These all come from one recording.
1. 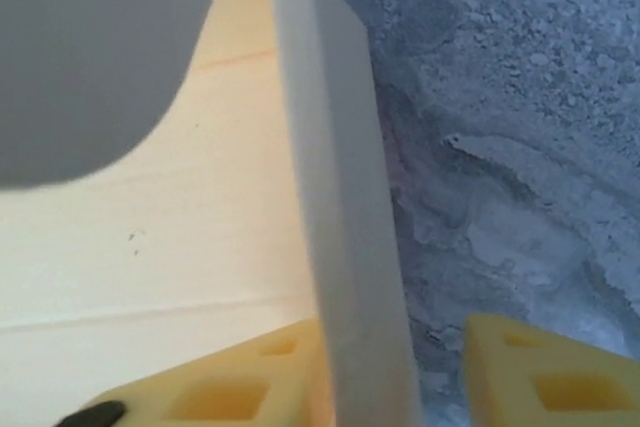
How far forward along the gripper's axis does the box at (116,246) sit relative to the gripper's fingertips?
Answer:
2.8 centimeters
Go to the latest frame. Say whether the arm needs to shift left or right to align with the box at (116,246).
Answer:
left
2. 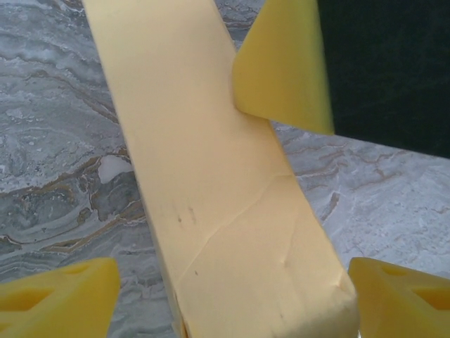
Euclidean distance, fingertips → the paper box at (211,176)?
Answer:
3.7 centimeters
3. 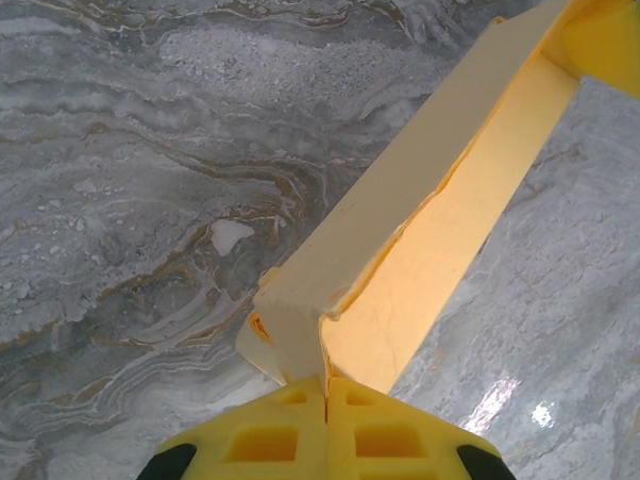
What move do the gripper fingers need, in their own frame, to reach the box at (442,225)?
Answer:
right: 3.5 centimeters, up: 2.3 centimeters, forward: 4.7 centimeters
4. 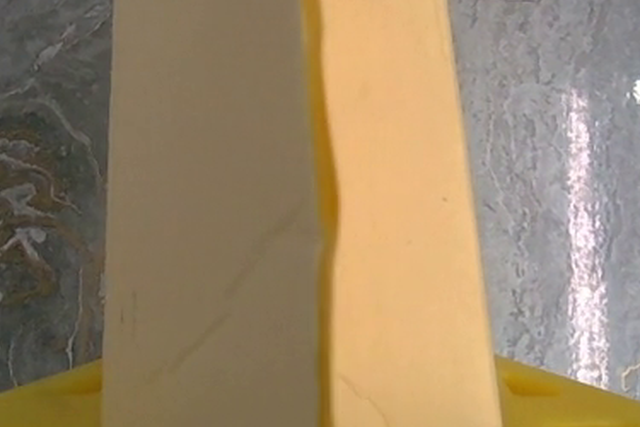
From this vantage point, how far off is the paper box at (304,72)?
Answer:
6.7 centimeters
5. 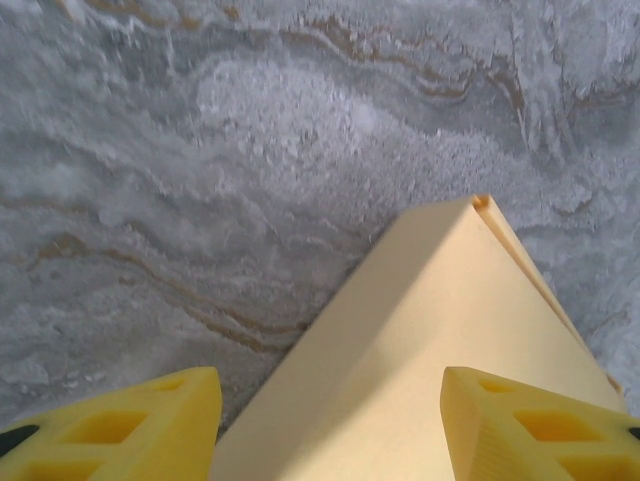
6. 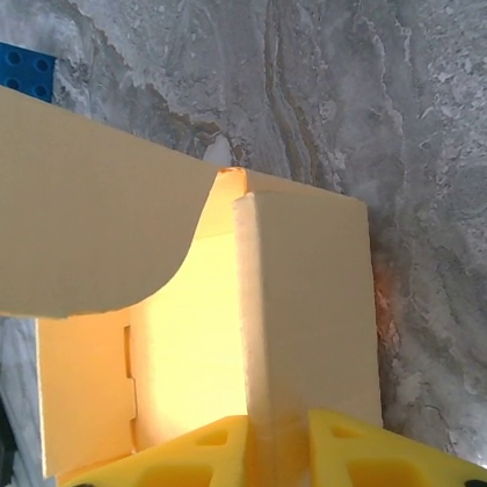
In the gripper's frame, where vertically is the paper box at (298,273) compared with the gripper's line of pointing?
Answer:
up: 2.9 centimeters
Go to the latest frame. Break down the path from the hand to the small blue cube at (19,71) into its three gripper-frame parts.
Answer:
left: 16.1 centimeters, up: 6.1 centimeters, forward: 23.8 centimeters
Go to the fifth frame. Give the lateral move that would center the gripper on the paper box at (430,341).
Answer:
right: 2.9 centimeters
